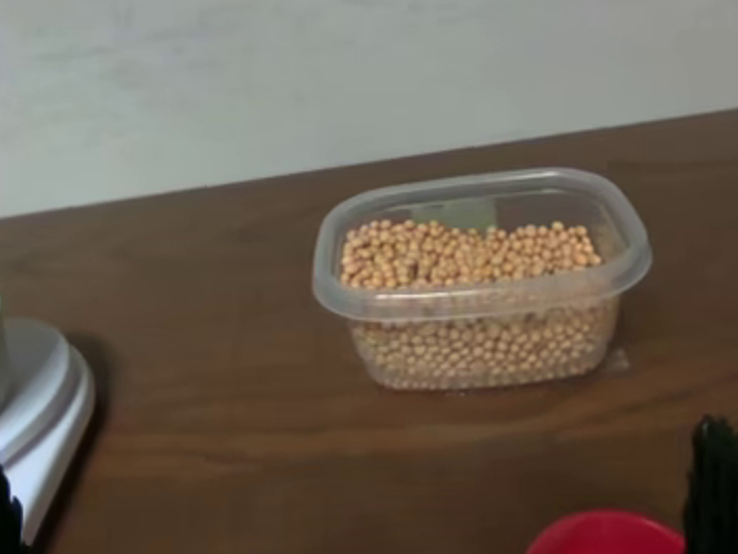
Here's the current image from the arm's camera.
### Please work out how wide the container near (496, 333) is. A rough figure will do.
152 millimetres

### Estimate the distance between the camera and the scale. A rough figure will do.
337 millimetres

